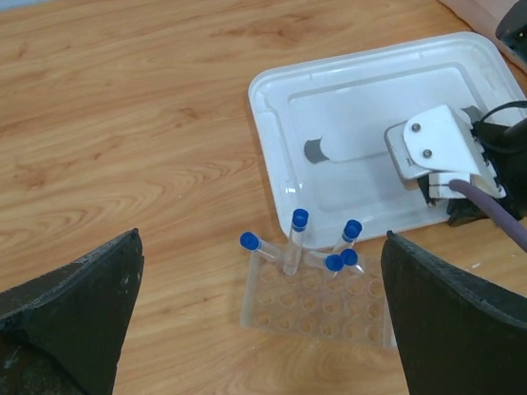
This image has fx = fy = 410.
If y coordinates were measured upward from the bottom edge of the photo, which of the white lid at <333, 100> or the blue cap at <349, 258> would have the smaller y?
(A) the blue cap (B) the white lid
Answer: (A)
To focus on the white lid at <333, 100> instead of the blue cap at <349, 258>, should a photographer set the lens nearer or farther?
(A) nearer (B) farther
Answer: (B)
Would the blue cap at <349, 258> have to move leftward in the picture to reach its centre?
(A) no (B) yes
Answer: (B)
